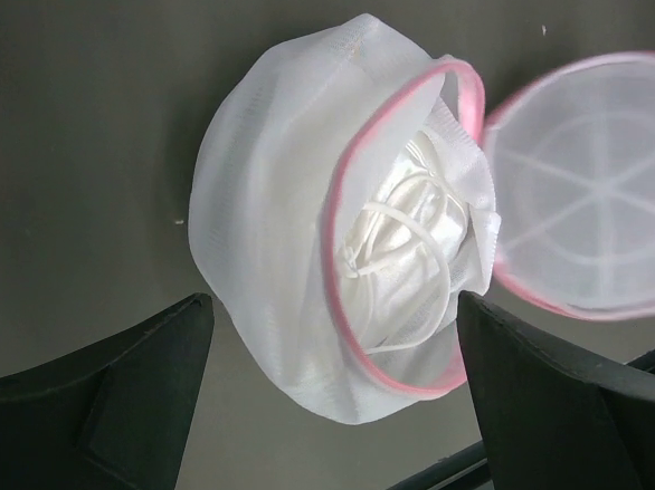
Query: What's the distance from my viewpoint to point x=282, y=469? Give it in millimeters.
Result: 282 mm
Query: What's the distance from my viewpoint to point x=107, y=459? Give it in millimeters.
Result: 82 mm
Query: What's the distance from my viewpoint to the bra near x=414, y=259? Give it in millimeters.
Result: 233 mm
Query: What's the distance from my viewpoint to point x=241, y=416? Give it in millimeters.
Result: 264 mm
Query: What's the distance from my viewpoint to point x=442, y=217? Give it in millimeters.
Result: 239 mm
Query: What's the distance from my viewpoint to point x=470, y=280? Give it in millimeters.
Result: 248 mm
